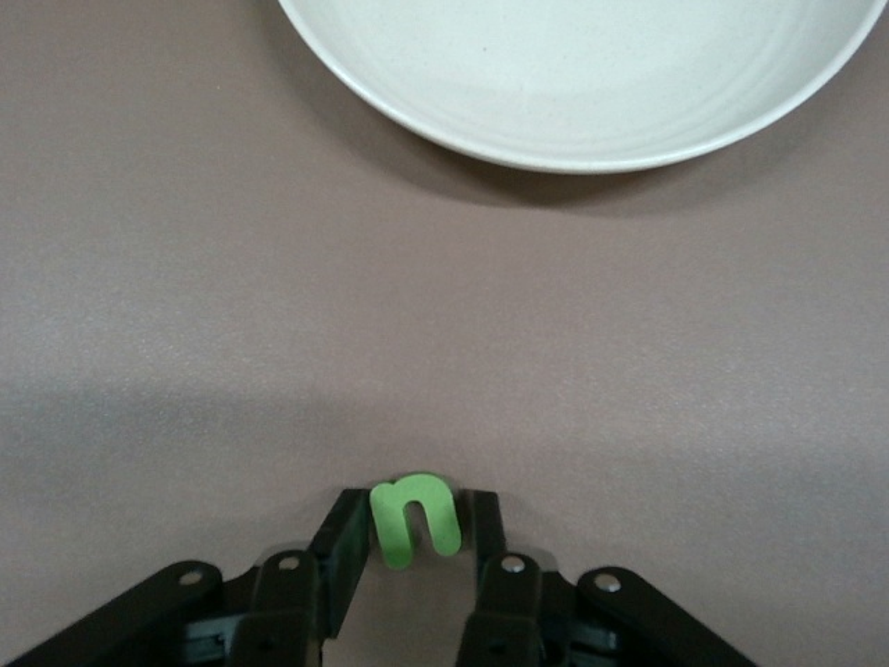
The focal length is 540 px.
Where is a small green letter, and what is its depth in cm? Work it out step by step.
Position in the image: (427, 489)
Endpoints: (377, 529), (455, 508)
Size in the image = √((455 - 377)² + (529 - 508)²) = 81 px
True size ≈ 2.2 cm
Distance from the camera = focal length · true size / size in the image = 540 · 2.2 / 81 = 14.7 cm
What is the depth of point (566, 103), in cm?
17.2
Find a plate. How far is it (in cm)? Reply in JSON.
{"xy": [572, 86], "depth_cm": 17.3}
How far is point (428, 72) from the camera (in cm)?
17.1
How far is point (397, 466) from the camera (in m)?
0.159
